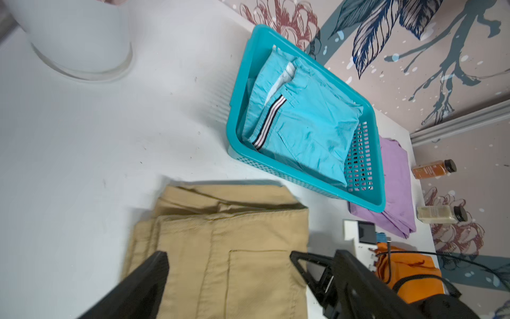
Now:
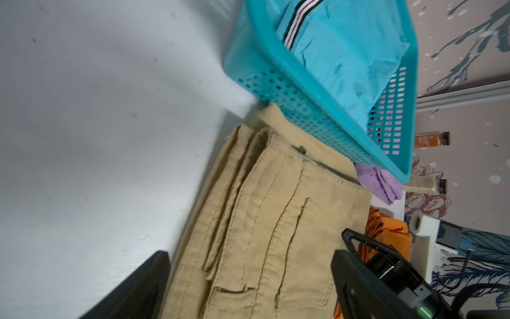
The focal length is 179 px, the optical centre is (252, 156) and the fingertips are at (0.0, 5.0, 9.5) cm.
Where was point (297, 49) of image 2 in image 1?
[273, 132]
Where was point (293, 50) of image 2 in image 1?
[269, 135]
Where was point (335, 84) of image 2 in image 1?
[308, 146]
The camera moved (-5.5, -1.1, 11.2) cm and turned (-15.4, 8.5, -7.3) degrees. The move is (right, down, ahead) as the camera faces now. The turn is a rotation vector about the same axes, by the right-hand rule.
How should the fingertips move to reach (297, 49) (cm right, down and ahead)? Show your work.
In image 1: (273, 132)
Lens distortion: small
Without the rotation = (273, 132) rotated by (15.4, -8.5, 7.3) degrees = (253, 82)
Disparity in x = 253 - 297 = -44 px
Pixels from centre = 253 - 252 = 1 px
Depth = (focal length × move right - pixels from centre × move ahead) / disparity = (179 × (-5.5) - 1 × 11.2) / (-44) = (-984.5 - 11.2) / (-44) = -995.7 / (-44) = 22.6 cm
Right of the camera ≈ 5.6 cm
Down from the camera ≈ -12.6 cm
Offset = (right, down, depth) - fingertips = (5.6, -12.6, 22.6) - (0.0, 5.0, 9.5) = (5.6, -17.6, 13.1) cm
Between the fingers? no
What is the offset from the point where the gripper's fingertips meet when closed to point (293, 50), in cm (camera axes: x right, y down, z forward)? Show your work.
In image 1: (269, 135)
Lens distortion: small
Without the rotation = (269, 135) rotated by (15.4, -8.5, 7.3) degrees = (248, 84)
Disparity in x = 248 - 293 = -45 px
Pixels from centre = 248 - 252 = -4 px
Depth = (focal length × move right - pixels from centre × move ahead) / disparity = (179 × (-5.5) - (-4) × 11.2) / (-45) = (-984.5 - (-44.8)) / (-45) = -939.7 / (-45) = 20.9 cm
Right of the camera ≈ 4.7 cm
Down from the camera ≈ -11.6 cm
Offset = (right, down, depth) - fingertips = (4.7, -11.6, 20.9) - (0.0, 5.0, 9.5) = (4.7, -16.6, 11.4) cm
Between the fingers? no
